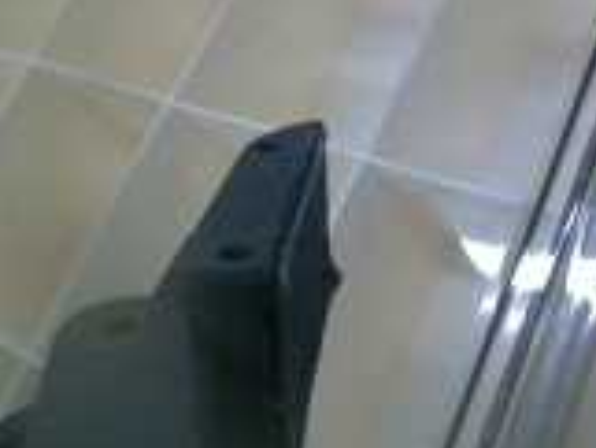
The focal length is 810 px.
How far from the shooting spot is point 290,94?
221 mm

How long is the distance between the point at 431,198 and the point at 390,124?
0.02 m

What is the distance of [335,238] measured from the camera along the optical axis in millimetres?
159

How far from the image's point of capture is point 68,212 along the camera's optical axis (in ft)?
0.80

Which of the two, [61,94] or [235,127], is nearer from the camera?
[235,127]

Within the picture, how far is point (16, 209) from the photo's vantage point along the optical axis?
0.770 ft

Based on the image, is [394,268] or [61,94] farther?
[61,94]

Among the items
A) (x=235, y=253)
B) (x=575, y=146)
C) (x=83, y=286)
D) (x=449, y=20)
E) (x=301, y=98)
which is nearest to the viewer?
(x=235, y=253)

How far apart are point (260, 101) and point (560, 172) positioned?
125 millimetres

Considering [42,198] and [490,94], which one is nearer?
[490,94]

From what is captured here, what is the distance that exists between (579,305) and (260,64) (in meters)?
0.13

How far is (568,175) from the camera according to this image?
9.9cm

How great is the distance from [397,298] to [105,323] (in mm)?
116

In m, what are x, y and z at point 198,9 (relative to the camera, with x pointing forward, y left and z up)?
(0.256, 0.031, 0.068)

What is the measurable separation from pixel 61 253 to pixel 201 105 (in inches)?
2.83

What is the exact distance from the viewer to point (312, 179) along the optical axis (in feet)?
0.30

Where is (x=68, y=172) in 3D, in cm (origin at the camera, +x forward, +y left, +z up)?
(24.2, 6.4, 1.6)

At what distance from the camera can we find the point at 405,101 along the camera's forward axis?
0.16m

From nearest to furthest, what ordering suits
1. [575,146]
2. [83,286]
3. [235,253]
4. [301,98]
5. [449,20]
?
[235,253]
[575,146]
[449,20]
[83,286]
[301,98]

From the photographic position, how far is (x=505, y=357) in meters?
0.10

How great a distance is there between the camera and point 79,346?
7.1 centimetres

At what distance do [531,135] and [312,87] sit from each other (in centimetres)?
6.6

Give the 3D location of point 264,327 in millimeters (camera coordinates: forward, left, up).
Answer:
(76, 3, -9)
